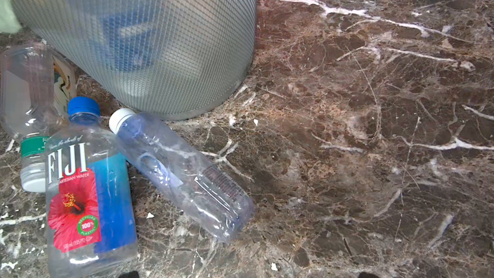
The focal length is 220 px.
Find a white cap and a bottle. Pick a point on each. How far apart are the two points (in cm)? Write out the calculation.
White cap: pixel (117, 117), depth: about 24.6 cm
Bottle: pixel (91, 230), depth: about 19.2 cm
Offset in the image plane: about 10.1 cm
Depth offset = 24.6 - 19.2 = 5.4 cm
Distance = sqrt(offset in the image plane^2 + depth offset^2) = sqrt(10.1^2 + 5.4^2) = 11.5 cm
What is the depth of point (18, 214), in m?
0.27
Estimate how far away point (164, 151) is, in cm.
21.9
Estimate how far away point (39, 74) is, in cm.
25.9
